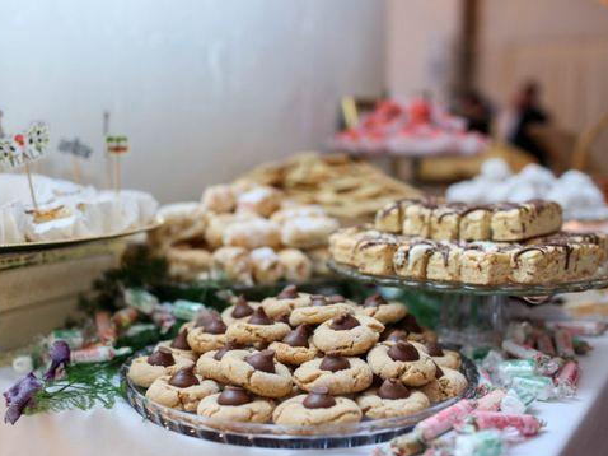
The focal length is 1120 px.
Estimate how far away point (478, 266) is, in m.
0.957
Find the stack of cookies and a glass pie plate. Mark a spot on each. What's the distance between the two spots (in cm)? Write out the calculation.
Stack of cookies: pixel (302, 362), depth ≈ 87.4 cm
Glass pie plate: pixel (286, 432), depth ≈ 80.4 cm
Offset across the image ≈ 4.5 cm
Depth offset = 87.4 - 80.4 = 7.0 cm
Distance = sqrt(offset across the image^2 + depth offset^2) = sqrt(4.5^2 + 7.0^2) = 8.3 cm
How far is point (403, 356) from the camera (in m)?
0.859
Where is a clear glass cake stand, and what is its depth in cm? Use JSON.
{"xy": [489, 301], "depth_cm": 106.7}
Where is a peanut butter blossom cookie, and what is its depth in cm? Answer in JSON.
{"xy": [317, 409], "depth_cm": 80.9}
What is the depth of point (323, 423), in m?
0.802
